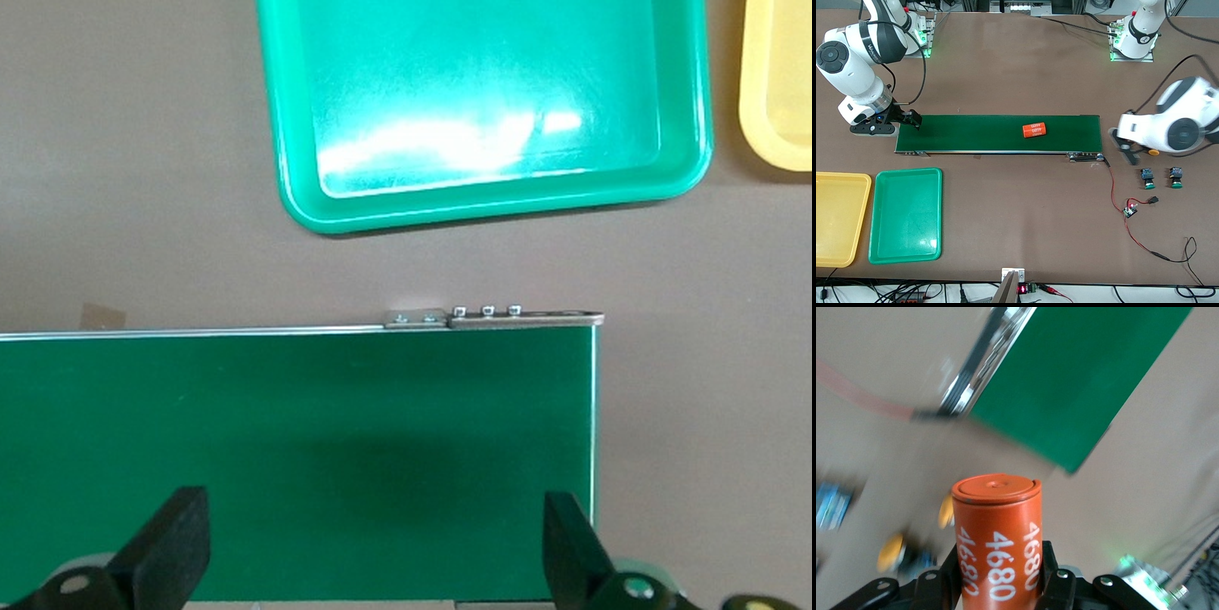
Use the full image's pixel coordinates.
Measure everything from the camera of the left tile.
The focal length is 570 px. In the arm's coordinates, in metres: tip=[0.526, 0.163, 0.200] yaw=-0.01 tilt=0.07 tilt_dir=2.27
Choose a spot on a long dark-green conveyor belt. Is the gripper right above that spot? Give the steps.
Long dark-green conveyor belt: pixel (268, 428)
Going straight down, the gripper lands at: (407, 395)
Offset right in the picture ≈ -0.075 m
Offset up in the picture ≈ -0.018 m
Picture right, in the arm's axes = (cos(yaw), sin(yaw)) = (cos(-0.01), sin(-0.01)) = (1.000, -0.010)
Picture up, in the arm's axes = (-sin(yaw), cos(yaw)) = (0.010, 1.000)
Move = offset right × picture right + offset up × picture up = -0.075 × (1.000, -0.010) + (-0.018) × (0.010, 1.000) = (-0.075, -0.017) m
Target = tip + move = (0.526, 0.163) + (-0.075, -0.017) = (0.451, 0.146) m
Distance to move = √((-0.075)² + (-0.017)²) = 0.077 m
Lined up (within 0.02 m)? 0.077 ≥ 0.02, so no
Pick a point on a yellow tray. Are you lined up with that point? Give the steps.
Yellow tray: pixel (750, 105)
Going straight down, the gripper lands at: (407, 395)
Offset right in the picture ≈ 0.194 m
Offset up in the picture ≈ 0.154 m
Picture right, in the arm's axes = (cos(yaw), sin(yaw)) = (cos(-0.01), sin(-0.01)) = (1.000, -0.010)
Picture up, in the arm's axes = (-sin(yaw), cos(yaw)) = (0.010, 1.000)
Move = offset right × picture right + offset up × picture up = 0.194 × (1.000, -0.010) + 0.154 × (0.010, 1.000) = (0.196, 0.152) m
Target = tip + move = (0.526, 0.163) + (0.196, 0.152) = (0.722, 0.315) m
Distance to move = √(0.196² + 0.152²) = 0.248 m
Lined up (within 0.02 m)? 0.248 ≥ 0.02, so no
